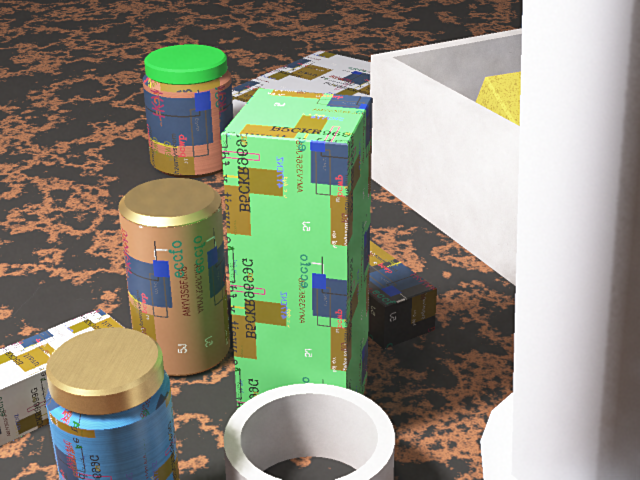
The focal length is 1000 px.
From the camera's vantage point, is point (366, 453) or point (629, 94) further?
point (366, 453)

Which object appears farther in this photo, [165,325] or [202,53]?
[202,53]

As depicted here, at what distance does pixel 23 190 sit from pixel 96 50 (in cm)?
41.5

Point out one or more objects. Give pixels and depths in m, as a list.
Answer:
- box (299, 239): 0.550 m

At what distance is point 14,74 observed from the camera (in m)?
1.22

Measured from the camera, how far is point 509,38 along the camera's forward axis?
949 millimetres

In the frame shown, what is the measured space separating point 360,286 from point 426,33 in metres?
0.82

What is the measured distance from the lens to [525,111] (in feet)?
1.12

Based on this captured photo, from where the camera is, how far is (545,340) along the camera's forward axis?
14.44 inches

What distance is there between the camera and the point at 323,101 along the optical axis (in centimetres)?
56.9

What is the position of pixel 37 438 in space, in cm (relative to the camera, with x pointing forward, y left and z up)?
(62.5, 17.6, -12.4)

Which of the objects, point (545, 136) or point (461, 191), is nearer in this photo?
point (545, 136)

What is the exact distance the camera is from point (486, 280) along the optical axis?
0.79 metres

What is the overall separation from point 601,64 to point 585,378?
0.389 feet

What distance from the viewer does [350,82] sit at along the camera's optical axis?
118.7 cm

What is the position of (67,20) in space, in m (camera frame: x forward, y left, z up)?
(1.419, 0.358, 0.311)

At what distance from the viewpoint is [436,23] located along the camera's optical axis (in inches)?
54.89

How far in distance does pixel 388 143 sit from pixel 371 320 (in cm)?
24.8
